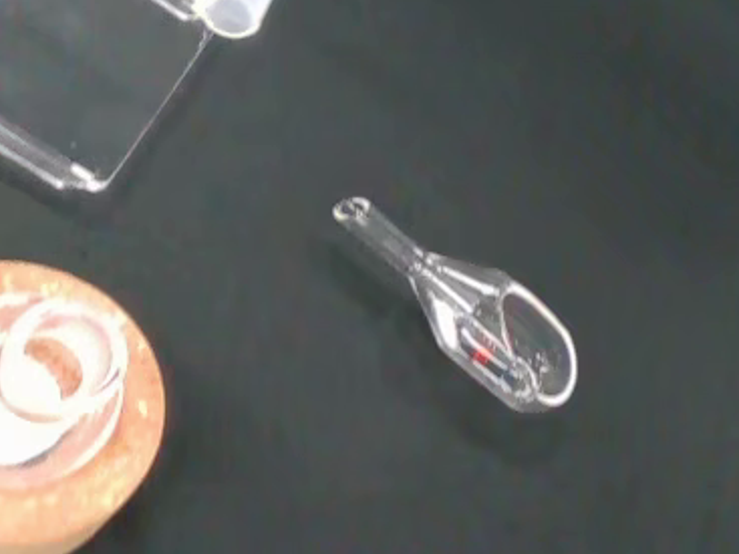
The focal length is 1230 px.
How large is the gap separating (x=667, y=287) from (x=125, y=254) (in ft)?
0.764

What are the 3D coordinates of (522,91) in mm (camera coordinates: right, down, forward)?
(66, -80, 525)

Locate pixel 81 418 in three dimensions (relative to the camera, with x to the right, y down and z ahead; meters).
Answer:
(-0.074, 0.036, 0.326)

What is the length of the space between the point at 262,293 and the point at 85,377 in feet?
0.339

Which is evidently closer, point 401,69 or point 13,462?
point 13,462

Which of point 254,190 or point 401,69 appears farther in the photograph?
point 401,69

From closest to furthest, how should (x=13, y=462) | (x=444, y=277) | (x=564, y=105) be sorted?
1. (x=13, y=462)
2. (x=444, y=277)
3. (x=564, y=105)

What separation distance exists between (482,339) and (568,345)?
35mm

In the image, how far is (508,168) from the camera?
50.0 cm

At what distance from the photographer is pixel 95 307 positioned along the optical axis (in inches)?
13.76

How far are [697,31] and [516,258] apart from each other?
0.203 m

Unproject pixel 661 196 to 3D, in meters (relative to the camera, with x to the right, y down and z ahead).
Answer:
(0.129, -0.036, 0.538)

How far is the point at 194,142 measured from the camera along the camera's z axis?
0.432 metres

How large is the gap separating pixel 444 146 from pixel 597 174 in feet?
0.254

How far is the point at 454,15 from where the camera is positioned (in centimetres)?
52.6

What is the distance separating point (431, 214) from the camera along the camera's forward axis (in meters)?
0.469

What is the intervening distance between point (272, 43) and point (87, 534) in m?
0.209

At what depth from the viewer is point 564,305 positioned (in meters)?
0.481

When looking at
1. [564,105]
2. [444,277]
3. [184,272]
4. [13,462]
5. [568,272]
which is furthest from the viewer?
[564,105]

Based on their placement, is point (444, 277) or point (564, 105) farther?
point (564, 105)

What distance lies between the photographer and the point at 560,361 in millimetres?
448

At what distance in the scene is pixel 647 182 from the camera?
0.537 meters

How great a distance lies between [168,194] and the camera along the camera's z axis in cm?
41.8
